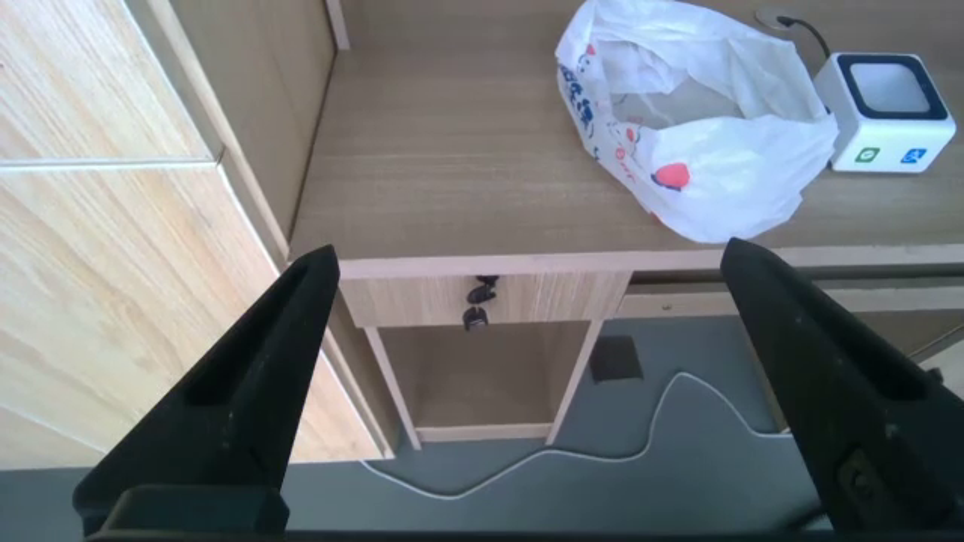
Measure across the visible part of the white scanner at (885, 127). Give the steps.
Real size ≈ 12.2 cm
Endpoints: (885, 54), (885, 172)
Size in the image = 172 − 54 = 118 px
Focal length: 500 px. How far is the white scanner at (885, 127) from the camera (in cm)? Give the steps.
Depth = focal length × real size / size in the image = 500 × 12.2 / 118 = 51.7 cm
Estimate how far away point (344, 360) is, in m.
0.615
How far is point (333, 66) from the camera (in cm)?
58.4
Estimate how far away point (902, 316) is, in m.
0.771
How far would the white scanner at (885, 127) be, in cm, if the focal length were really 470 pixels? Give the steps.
Depth = focal length × real size / size in the image = 470 × 12.2 / 118 = 48.6 cm
